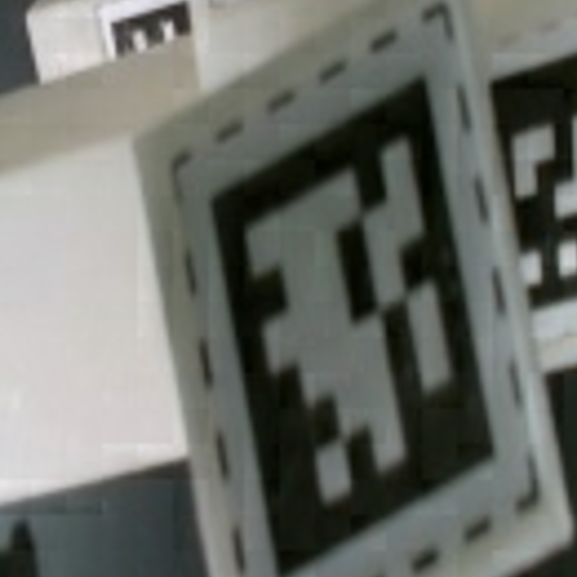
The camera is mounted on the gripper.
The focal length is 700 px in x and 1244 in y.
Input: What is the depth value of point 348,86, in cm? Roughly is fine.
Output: Approx. 6 cm
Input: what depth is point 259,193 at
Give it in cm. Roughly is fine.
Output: Approx. 6 cm
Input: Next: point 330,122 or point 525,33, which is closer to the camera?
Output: Point 330,122
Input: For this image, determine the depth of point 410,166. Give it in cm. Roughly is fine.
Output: Approx. 6 cm
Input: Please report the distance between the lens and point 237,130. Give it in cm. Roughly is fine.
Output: Approx. 6 cm
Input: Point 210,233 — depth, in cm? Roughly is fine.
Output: Approx. 6 cm
